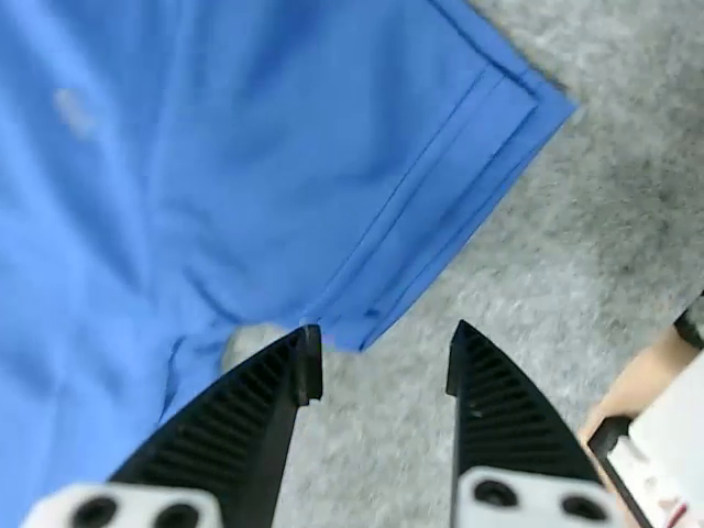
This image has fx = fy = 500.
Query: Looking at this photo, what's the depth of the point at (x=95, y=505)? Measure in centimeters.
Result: 7.3 centimeters.
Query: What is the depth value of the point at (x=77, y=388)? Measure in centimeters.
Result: About 19.6 centimeters from the camera.
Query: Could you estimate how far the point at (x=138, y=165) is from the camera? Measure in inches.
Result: Looks like 6.8 inches.
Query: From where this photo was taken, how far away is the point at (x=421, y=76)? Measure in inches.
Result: About 6.3 inches from the camera.
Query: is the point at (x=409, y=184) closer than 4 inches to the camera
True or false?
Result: False.
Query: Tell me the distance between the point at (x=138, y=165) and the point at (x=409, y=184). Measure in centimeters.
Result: Approximately 9.4 centimeters.
